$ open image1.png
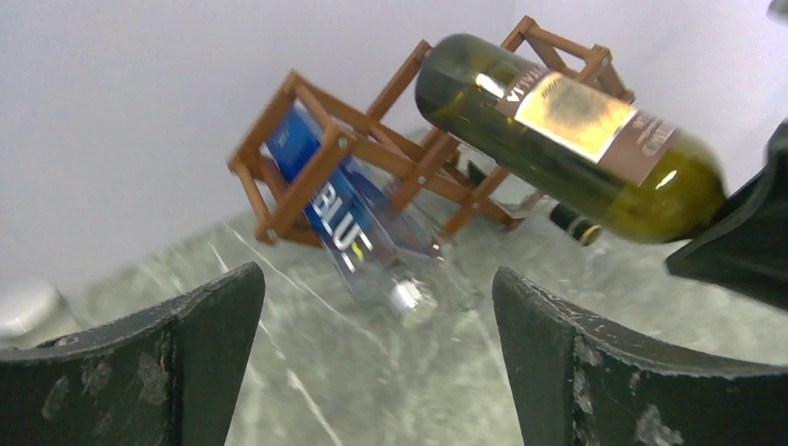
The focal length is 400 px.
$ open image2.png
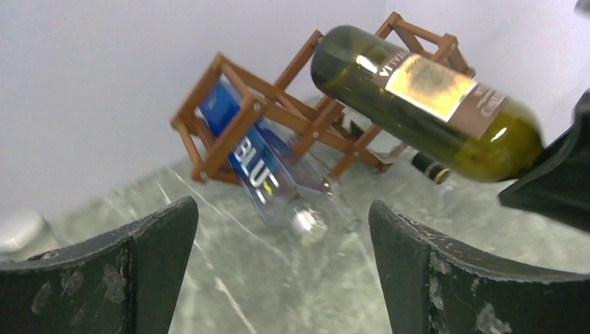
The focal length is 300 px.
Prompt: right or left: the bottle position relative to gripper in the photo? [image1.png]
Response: Right

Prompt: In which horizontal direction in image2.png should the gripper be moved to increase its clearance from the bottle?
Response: Left

